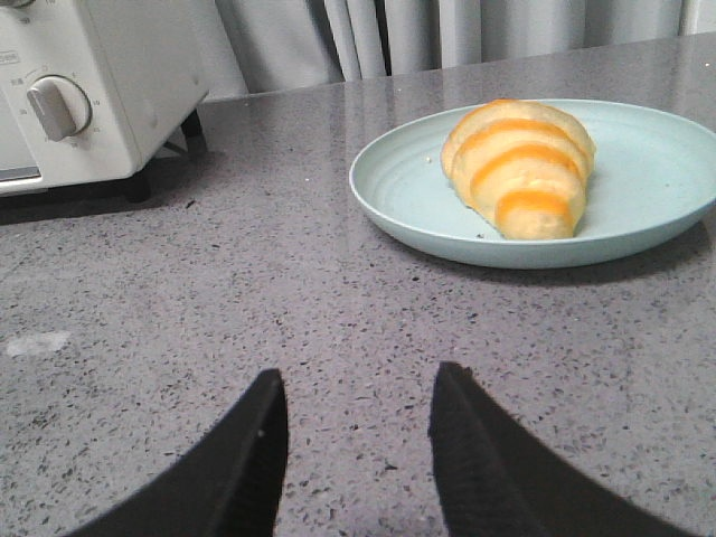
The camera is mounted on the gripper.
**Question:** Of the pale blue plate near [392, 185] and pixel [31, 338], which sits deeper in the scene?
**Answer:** pale blue plate near [392, 185]

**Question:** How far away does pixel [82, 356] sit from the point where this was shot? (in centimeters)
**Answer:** 24.8

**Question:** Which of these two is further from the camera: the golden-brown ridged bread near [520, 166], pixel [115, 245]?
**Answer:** pixel [115, 245]

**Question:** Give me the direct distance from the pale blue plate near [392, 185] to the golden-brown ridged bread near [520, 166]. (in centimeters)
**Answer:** 9.5

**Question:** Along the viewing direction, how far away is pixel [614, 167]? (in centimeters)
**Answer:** 33.1

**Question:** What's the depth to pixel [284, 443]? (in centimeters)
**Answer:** 10.8

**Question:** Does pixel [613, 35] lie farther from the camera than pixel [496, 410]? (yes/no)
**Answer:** yes

